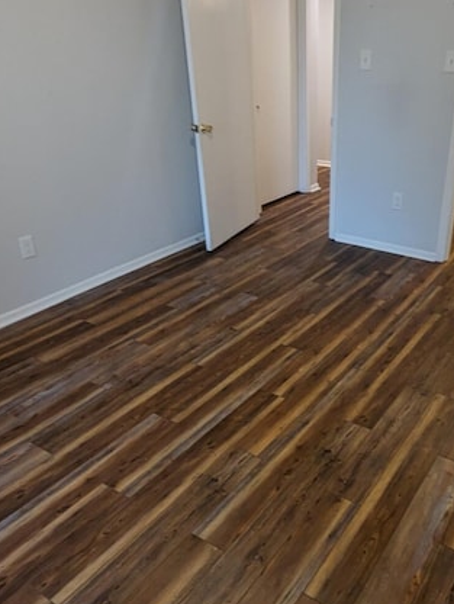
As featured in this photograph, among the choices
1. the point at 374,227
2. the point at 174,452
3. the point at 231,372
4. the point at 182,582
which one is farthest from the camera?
the point at 374,227

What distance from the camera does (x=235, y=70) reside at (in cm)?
404

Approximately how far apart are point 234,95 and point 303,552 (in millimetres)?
3425

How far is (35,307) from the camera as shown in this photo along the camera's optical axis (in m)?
3.35

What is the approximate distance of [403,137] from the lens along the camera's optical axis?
351 cm

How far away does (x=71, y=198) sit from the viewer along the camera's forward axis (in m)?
3.40

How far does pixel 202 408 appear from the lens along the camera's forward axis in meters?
2.32

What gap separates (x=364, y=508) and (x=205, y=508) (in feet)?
1.83

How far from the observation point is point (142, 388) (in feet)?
8.25

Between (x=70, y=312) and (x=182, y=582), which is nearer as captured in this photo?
(x=182, y=582)

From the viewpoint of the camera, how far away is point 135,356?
2.79 metres

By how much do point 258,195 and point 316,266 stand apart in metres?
1.55

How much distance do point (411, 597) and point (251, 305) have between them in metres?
2.05

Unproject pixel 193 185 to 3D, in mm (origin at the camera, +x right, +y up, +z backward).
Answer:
(-217, 898, -4210)

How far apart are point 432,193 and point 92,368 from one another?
8.29ft

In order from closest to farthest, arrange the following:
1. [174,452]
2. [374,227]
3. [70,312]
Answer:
1. [174,452]
2. [70,312]
3. [374,227]

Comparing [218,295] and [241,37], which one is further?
[241,37]

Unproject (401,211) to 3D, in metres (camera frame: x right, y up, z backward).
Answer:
(1.32, 0.67, -3.72)

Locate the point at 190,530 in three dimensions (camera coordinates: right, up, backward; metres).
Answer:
(-0.11, -0.77, -1.72)

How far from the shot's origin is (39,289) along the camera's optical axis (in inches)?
133

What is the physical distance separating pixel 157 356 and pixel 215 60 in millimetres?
2247

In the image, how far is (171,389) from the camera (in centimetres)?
247

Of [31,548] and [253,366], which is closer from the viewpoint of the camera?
[31,548]
